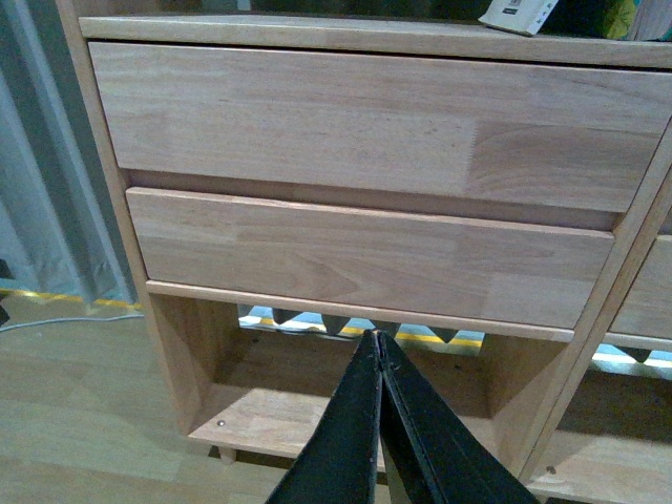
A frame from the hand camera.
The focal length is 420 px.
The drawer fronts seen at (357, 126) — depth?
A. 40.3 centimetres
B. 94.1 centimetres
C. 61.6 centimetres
A
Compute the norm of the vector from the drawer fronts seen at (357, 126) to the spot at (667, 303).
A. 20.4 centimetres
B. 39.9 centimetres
B
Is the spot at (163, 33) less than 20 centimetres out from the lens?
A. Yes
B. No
B
